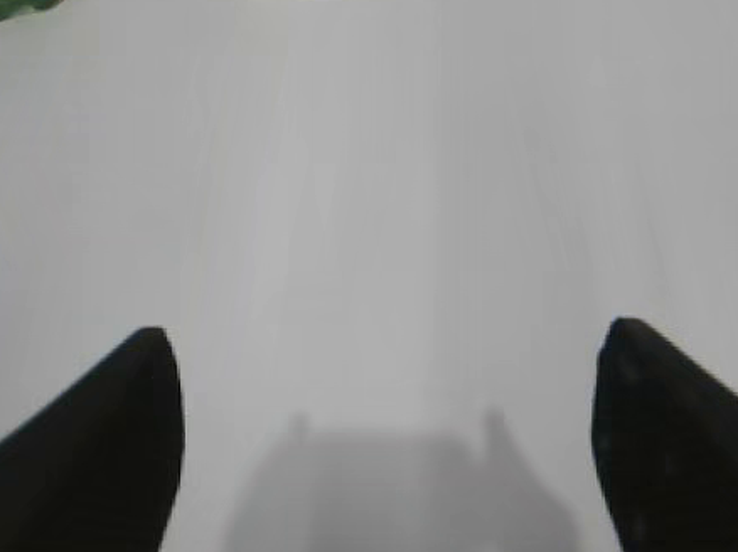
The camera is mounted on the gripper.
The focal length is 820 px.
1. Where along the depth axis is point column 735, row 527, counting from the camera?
8.0 cm.
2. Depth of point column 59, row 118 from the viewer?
About 37.3 cm from the camera.
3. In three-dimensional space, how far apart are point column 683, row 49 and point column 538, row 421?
The distance is about 19.6 cm.
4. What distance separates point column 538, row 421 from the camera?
Close to 28.7 cm.
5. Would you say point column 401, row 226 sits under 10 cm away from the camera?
No
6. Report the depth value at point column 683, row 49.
The depth is 37.1 cm.
